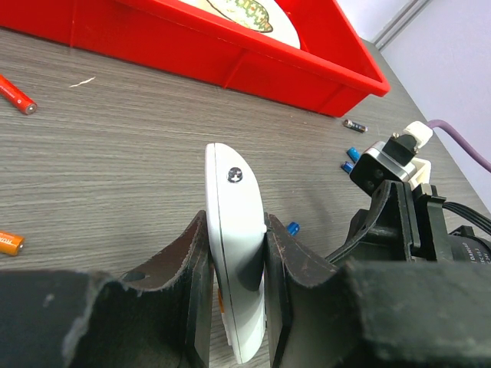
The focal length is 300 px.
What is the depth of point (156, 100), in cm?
27.6
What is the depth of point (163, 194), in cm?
22.9
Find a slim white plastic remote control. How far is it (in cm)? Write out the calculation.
Position in the image: (234, 253)
Endpoints: (211, 255), (263, 249)
Size in the image = sqrt((263 - 211)^2 + (255 - 249)^2) = 52 px
Physical size ≈ 1.8 cm
Distance from the camera = focal length * physical size / size in the image = 300 * 1.8 / 52 = 10.4 cm
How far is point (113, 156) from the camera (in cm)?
22.4
